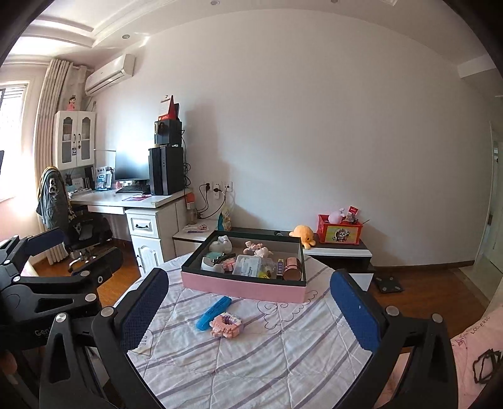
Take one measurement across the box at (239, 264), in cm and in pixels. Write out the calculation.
Actual size ≈ 29.2 cm
Edge pixels: (186, 260), (305, 271)
Size in the image = √((305 − 186)² + (271 − 260)²) = 120 px
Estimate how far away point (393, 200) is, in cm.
138.5
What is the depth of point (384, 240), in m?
1.49
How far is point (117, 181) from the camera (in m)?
1.63
